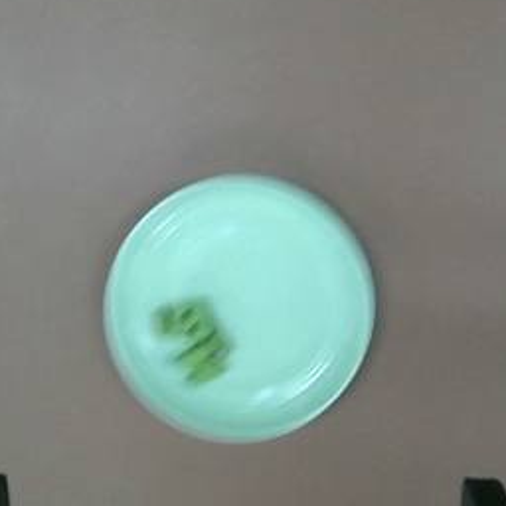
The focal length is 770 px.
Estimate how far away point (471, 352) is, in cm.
59.9
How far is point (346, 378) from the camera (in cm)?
57.8
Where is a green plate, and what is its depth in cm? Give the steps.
Pixel: (257, 252)
Endpoints: (105, 309), (372, 309)
Size in the image = 372 - 105 = 267 px
True size: about 20.2 cm
Distance from the camera = focal length * true size / size in the image = 770 * 20.2 / 267 = 58.3 cm
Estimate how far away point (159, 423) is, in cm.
61.6
